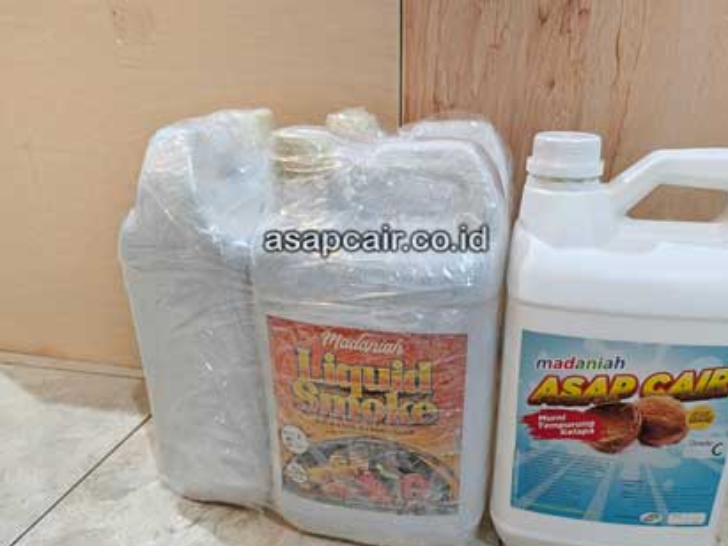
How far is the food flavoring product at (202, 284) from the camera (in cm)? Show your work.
Opposite edges: (195, 116), (193, 499)
True size ≈ 35.8 cm
Size in pixels = √((195 − 193)² + (499 − 116)²) = 383 px
Focal length ≈ 570 px
Depth = focal length × true size ÷ size in pixels = 570 × 35.8 ÷ 383 = 53.3 cm
